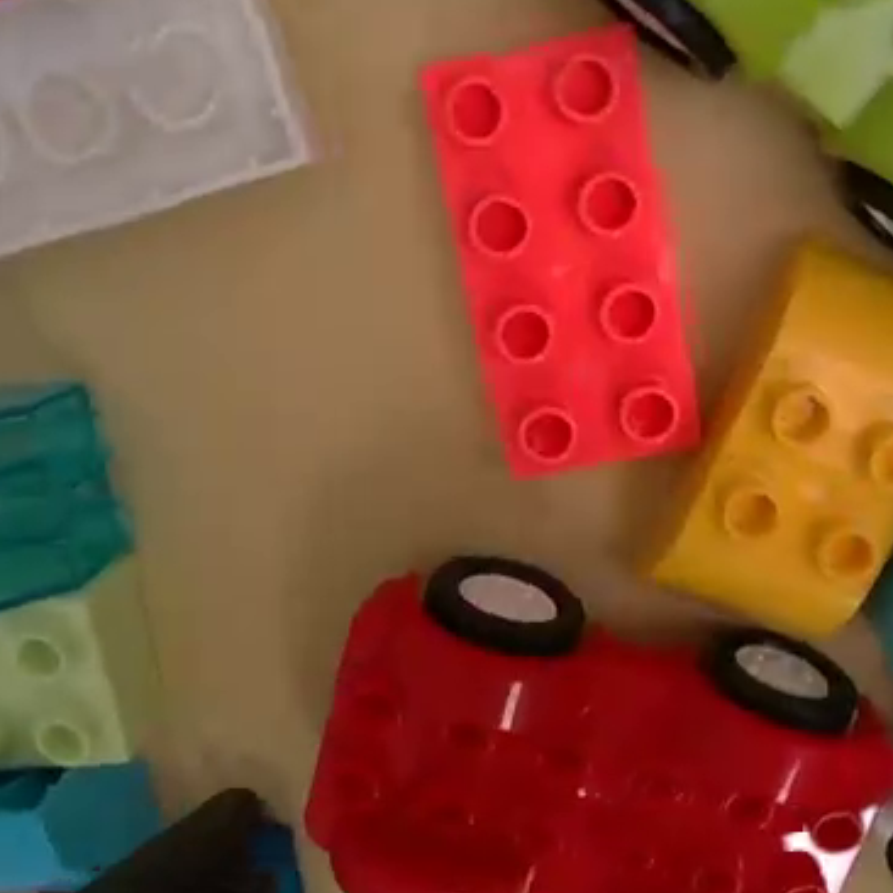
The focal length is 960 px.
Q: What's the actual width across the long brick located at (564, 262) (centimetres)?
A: The long brick located at (564, 262): about 3 cm.
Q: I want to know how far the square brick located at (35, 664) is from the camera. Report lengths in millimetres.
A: Around 160 mm.
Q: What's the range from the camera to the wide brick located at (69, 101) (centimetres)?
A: It's about 14 cm away.
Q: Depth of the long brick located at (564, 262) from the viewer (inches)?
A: 6 in or so.
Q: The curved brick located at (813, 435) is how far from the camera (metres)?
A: I'd estimate 0.14 m.
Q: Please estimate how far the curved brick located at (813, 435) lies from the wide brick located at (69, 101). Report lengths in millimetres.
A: That's roughly 119 mm.
